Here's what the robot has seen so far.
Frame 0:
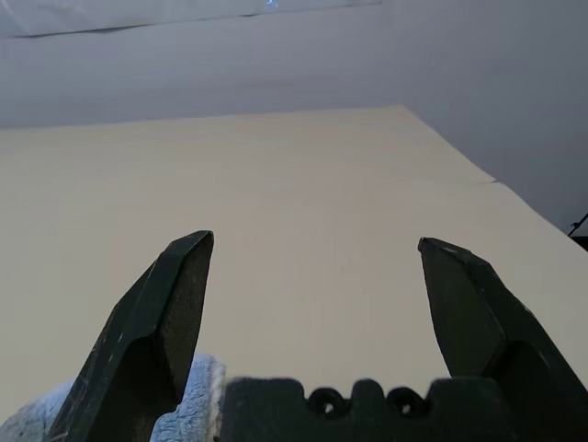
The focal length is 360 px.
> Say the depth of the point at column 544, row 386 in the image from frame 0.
It's about 6.7 cm away.
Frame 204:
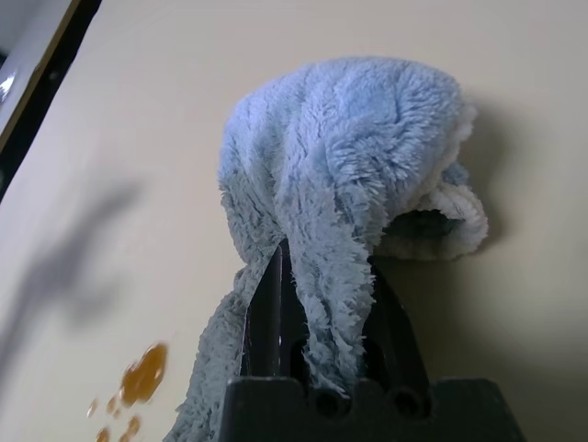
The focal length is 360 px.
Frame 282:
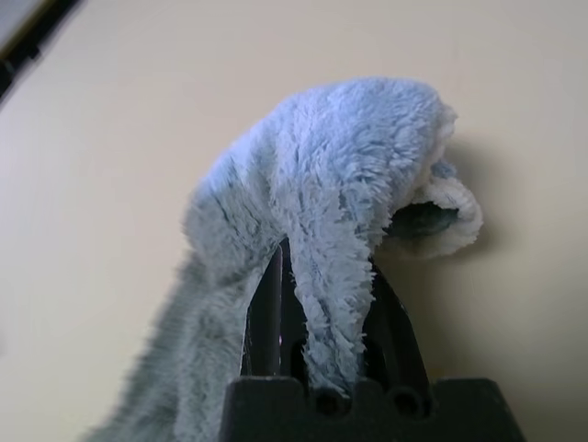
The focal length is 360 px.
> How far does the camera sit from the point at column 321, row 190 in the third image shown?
Roughly 9.2 cm from the viewpoint.
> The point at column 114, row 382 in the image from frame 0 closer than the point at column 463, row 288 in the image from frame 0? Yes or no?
yes
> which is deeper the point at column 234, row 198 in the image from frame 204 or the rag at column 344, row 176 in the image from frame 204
The point at column 234, row 198 in the image from frame 204 is deeper.
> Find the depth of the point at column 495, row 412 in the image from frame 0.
Around 5.5 cm.
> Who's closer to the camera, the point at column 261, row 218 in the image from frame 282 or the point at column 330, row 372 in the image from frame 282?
Looks like the point at column 330, row 372 in the image from frame 282.
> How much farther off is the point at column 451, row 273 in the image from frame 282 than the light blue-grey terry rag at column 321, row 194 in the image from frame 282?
Around 2.4 cm deeper.
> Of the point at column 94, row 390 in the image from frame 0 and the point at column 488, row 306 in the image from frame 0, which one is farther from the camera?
The point at column 488, row 306 in the image from frame 0, I'd say.
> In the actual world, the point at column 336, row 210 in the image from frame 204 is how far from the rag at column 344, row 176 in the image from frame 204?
Somewhere around 0.9 cm.
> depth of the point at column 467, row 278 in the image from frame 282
About 11.3 cm from the camera.
